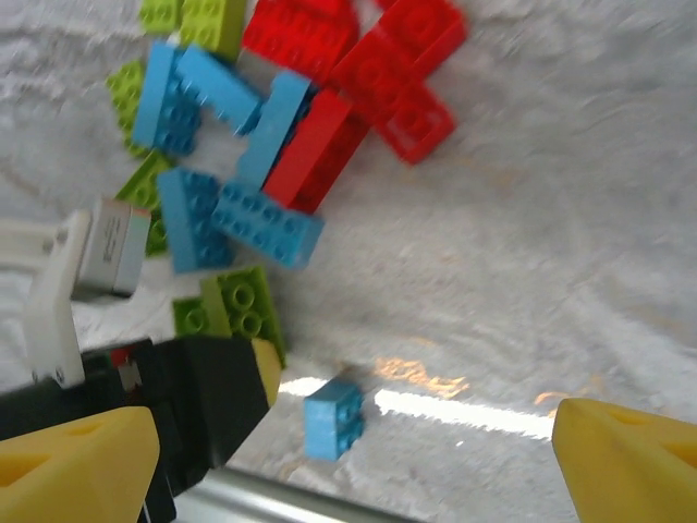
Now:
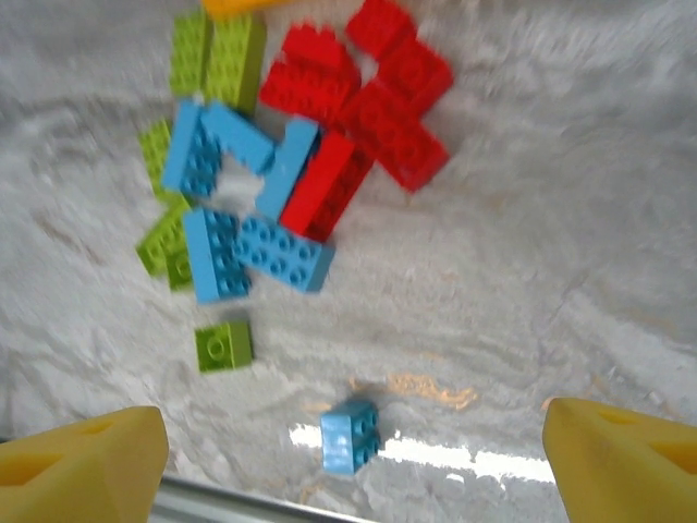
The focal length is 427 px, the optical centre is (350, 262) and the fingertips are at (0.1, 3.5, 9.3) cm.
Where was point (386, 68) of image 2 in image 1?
[390, 15]
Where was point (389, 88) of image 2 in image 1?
[392, 40]
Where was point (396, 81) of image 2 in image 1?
[402, 32]
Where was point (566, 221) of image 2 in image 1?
[581, 207]
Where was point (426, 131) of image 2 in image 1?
[432, 93]
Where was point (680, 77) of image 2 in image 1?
out of view
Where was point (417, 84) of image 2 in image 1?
[425, 37]
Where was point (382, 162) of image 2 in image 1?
[381, 128]
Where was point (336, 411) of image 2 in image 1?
[320, 395]
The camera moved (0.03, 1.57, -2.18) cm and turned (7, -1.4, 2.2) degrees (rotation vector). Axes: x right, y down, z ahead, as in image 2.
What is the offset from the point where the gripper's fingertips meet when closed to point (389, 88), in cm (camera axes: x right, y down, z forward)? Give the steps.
Same point in image 1: (392, 40)
Lens distortion: small
Without the rotation = (392, 40) rotated by (-7, 1.4, -2.2) degrees = (393, 101)
Disparity in y = 101 − 88 = 13 px
Pixels from centre = 101 − 262 = -161 px
Depth = (focal length × move down − pixels from centre × move ahead) ÷ disparity = (427 × 1.57 − (-161) × (-2.18)) ÷ 13 = (670.39 − 350.98) ÷ 13 = 319.41 ÷ 13 = 24.6 cm
Right of the camera = (x − centre x) × depth ÷ focal length = (389 − 350) × 24.6 ÷ 427 = 2.2 cm
Down from the camera = (y − centre y) × depth ÷ focal length = (88 − 262) × 24.6 ÷ 427 = -10.0 cm
From the fingertips = (right, down, depth) − fingertips = (2.2, -10.0, 24.6) − (0.1, 3.5, 9.3) = (2.1, -13.5, 15.3) cm
Would the fingertips close on that exact spot? no
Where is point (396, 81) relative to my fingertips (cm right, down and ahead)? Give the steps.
Same point in image 1: (402, 32)
Lens distortion: small
Without the rotation = (402, 32) rotated by (-7, 1.4, -2.2) degrees = (402, 93)
Disparity in y = 93 − 81 = 12 px
Pixels from centre = 93 − 262 = -169 px
Depth = (focal length × move down − pixels from centre × move ahead) ÷ disparity = (427 × 1.57 − (-169) × (-2.18)) ÷ 12 = (670.39 − 368.42) ÷ 12 = 301.97 ÷ 12 = 25.2 cm
Right of the camera = (x − centre x) × depth ÷ focal length = (396 − 350) × 25.2 ÷ 427 = 2.7 cm
Down from the camera = (y − centre y) × depth ÷ focal length = (81 − 262) × 25.2 ÷ 427 = -10.7 cm
From the fingertips = (right, down, depth) − fingertips = (2.7, -10.7, 25.2) − (0.1, 3.5, 9.3) = (2.6, -14.2, 15.9) cm
Would the fingertips close on that exact spot? no
